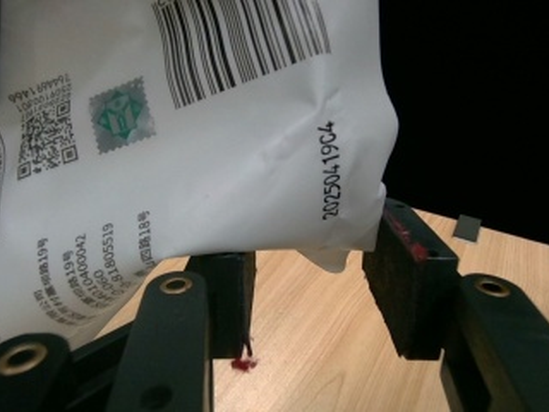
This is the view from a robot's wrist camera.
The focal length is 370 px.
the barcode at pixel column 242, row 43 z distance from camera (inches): 2.6
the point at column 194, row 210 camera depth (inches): 2.7
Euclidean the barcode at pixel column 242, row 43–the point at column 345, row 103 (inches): 0.8
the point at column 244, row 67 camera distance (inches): 2.7
